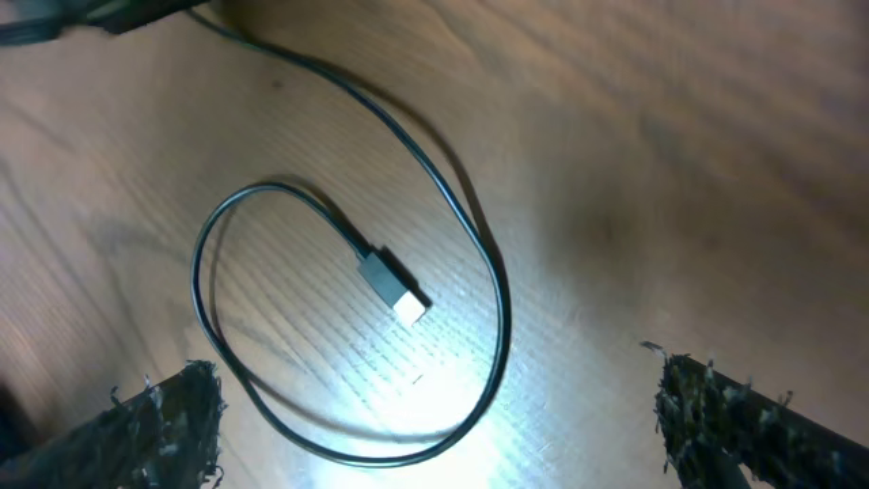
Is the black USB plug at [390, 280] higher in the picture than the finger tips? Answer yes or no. Yes.
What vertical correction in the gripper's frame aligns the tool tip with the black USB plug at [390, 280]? Down by 35 mm.
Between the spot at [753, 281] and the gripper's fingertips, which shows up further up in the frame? The spot at [753, 281].
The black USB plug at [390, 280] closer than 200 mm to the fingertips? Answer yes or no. Yes.
